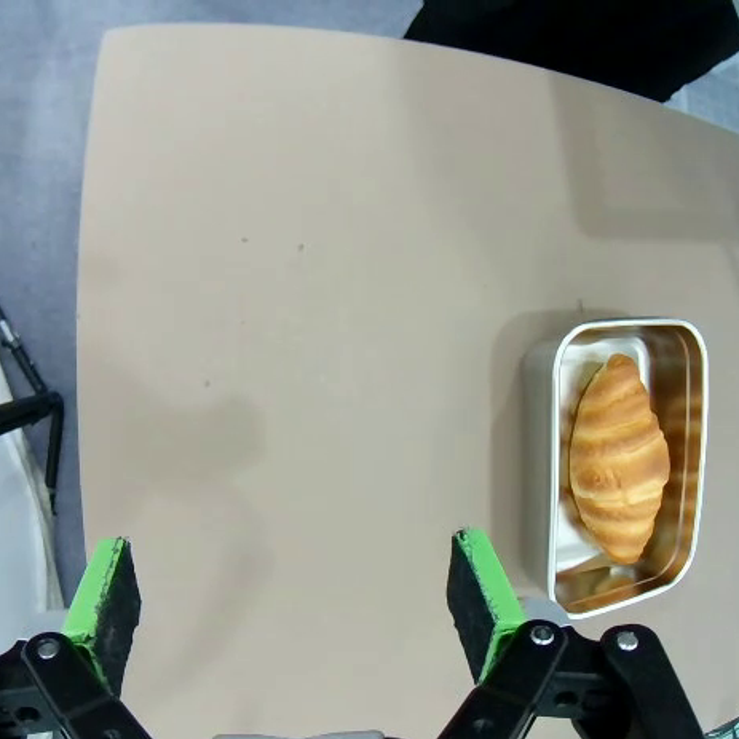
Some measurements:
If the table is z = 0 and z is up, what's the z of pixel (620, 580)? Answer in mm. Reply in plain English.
Pixel (620, 580) is 22 millimeters above the table.
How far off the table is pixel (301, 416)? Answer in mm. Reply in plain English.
Measured up from the table, pixel (301, 416) is at 0 millimeters.
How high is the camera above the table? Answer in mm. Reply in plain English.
The camera is 334 millimeters above the table.
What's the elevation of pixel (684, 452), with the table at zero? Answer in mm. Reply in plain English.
Measured up from the table, pixel (684, 452) is at 40 millimeters.
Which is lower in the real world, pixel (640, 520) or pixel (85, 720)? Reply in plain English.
Of pixel (640, 520) and pixel (85, 720), pixel (640, 520) is lower.
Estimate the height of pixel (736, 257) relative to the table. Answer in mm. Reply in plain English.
Pixel (736, 257) is 0 millimeters above the table.
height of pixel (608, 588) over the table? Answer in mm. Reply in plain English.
Relative to the table, the height of pixel (608, 588) is 24 millimeters.
